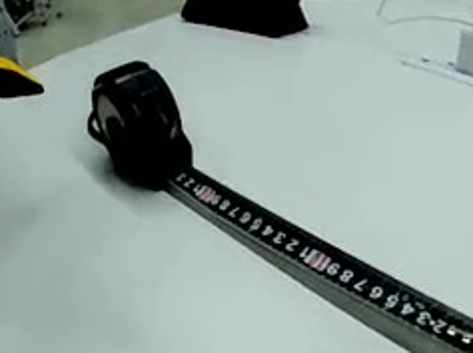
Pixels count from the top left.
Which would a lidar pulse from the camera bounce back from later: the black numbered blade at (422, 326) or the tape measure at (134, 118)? the tape measure
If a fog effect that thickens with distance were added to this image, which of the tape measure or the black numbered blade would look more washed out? the tape measure
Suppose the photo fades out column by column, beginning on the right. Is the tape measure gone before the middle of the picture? no
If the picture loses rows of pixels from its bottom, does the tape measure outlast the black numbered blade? yes
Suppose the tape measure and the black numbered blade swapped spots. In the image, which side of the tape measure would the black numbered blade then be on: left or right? left
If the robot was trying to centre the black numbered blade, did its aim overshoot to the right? no
